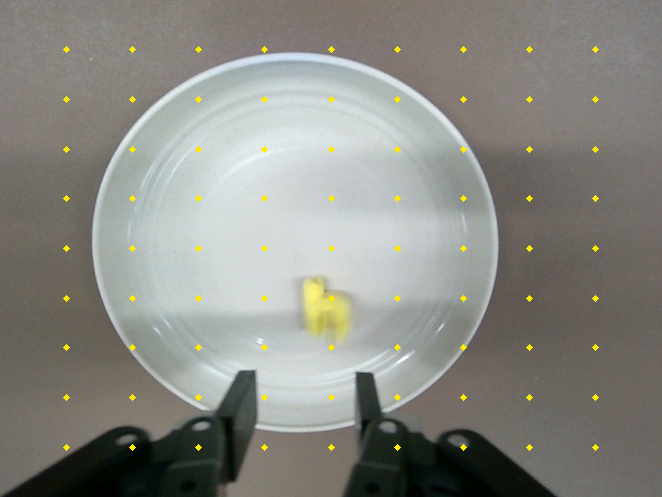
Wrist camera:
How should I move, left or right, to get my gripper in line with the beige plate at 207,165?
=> Left.
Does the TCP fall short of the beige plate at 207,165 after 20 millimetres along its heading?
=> Yes.
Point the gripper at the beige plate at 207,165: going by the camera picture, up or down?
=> Up.
